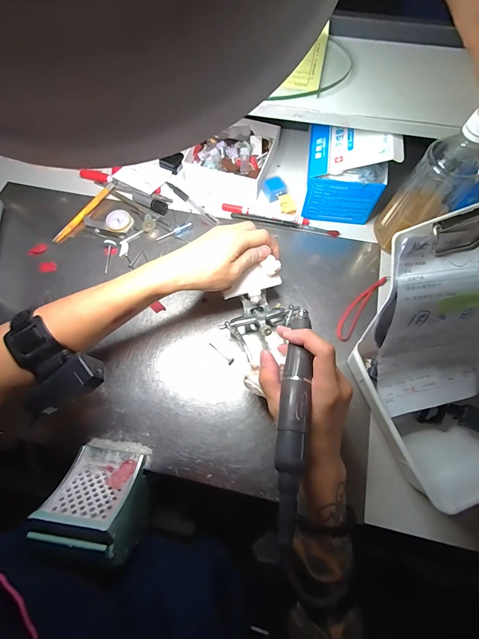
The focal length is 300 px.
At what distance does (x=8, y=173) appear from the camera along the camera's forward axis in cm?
50.8

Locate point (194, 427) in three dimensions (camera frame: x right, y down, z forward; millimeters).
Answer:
(-55, 130, 358)

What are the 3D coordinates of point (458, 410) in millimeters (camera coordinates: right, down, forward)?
(243, 100, 329)

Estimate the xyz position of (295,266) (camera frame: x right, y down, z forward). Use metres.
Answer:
(0.081, -0.078, 0.433)

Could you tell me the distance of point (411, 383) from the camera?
321 mm

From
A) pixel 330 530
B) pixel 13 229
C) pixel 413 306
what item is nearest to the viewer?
pixel 413 306

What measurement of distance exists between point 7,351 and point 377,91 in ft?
1.660

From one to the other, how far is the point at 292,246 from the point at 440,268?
236mm

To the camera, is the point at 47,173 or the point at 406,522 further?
the point at 47,173

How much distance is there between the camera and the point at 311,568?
0.916 ft

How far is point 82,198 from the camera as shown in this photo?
1.662 ft

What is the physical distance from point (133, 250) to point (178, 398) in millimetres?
237

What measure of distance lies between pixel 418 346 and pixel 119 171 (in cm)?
50.3

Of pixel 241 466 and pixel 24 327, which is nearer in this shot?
pixel 24 327

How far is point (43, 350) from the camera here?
0.907 ft

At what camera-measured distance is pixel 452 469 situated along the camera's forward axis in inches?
12.58

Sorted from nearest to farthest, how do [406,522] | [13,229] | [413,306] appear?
[413,306] < [406,522] < [13,229]

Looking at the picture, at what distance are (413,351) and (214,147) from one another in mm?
419

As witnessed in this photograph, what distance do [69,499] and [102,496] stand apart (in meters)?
0.030

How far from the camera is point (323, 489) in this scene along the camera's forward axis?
0.873 ft

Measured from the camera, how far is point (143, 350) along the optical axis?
0.392 metres

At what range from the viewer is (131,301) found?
0.964 ft

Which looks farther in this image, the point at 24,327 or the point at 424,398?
the point at 424,398
